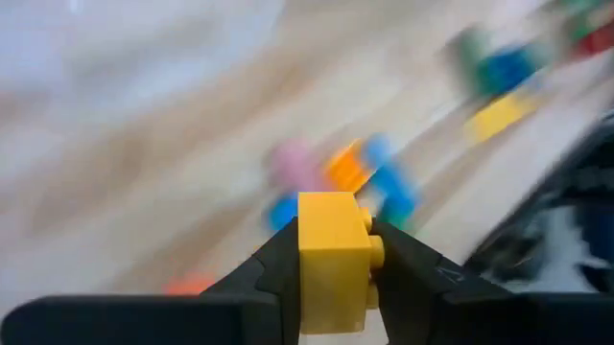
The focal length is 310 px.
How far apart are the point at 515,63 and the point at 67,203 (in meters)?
0.465

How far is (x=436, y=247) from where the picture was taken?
31.3cm

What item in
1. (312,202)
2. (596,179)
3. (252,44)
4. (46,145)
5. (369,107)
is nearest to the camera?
(312,202)

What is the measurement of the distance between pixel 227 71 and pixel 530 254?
1.057ft

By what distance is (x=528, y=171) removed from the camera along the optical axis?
1.233 ft

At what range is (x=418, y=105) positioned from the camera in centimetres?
31.2

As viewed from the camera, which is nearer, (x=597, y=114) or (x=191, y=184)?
(x=191, y=184)

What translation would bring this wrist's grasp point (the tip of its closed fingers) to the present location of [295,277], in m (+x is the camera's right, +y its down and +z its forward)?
(-0.013, 0.006, -0.034)

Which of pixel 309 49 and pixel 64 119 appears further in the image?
pixel 309 49

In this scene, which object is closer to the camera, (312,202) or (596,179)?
(312,202)

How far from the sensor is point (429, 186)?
0.313m

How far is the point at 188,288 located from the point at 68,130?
0.132 metres

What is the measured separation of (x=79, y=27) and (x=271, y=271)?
0.230m

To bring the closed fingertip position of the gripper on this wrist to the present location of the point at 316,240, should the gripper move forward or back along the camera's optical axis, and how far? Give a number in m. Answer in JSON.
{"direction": "back", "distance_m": 0.025}

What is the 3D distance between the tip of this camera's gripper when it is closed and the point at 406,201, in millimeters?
189

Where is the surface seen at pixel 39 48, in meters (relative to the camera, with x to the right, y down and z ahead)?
(-0.170, -0.080, 0.194)

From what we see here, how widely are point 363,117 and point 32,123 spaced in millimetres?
242

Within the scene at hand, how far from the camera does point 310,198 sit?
0.352 feet

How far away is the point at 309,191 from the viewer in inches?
9.62

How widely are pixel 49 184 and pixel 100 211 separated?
0.107ft

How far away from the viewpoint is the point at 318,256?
0.082m

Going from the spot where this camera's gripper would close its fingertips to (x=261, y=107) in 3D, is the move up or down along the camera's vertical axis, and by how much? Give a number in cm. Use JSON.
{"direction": "up", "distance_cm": 7.3}

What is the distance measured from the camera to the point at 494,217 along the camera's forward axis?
1.142 feet

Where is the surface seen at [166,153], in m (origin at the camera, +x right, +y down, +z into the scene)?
(-0.102, -0.016, 0.220)

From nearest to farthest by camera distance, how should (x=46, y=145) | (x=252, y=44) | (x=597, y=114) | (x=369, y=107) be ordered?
(x=46, y=145) → (x=252, y=44) → (x=369, y=107) → (x=597, y=114)

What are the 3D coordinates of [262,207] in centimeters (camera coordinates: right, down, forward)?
(-3.7, 2.5, 24.5)

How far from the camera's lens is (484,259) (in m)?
0.316
